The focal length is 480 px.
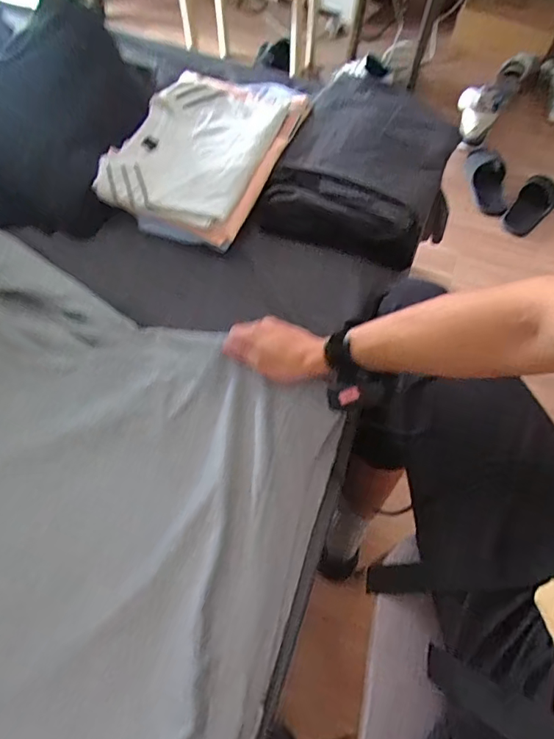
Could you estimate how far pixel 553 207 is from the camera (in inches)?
55.64

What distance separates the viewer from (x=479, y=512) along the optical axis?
50.4 centimetres

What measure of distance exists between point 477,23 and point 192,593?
2.06 meters

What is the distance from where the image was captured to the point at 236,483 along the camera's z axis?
583 millimetres

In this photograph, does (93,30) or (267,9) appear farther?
(267,9)

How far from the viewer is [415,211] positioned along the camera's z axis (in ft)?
2.39

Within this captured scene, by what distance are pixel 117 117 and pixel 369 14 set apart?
4.531 feet

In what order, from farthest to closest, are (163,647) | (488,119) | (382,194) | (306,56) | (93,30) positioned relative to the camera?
1. (306,56)
2. (488,119)
3. (93,30)
4. (382,194)
5. (163,647)

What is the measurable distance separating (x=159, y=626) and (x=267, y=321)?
1.215 feet

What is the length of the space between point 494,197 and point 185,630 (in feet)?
4.61

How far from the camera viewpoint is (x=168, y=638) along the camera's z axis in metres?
0.51

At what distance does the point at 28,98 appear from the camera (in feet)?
2.84

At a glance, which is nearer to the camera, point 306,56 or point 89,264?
point 89,264

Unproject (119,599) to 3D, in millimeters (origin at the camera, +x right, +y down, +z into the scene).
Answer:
(-175, 256, 537)

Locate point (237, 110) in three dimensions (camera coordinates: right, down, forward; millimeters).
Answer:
(-69, -457, 853)

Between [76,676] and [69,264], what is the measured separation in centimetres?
55.3

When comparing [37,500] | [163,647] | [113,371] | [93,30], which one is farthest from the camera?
[93,30]

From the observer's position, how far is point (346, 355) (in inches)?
21.48

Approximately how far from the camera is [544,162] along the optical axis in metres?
1.47

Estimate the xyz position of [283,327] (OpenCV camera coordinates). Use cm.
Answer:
(0.8, -5.3, 61.6)

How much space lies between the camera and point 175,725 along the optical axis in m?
0.47

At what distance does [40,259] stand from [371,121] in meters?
0.58
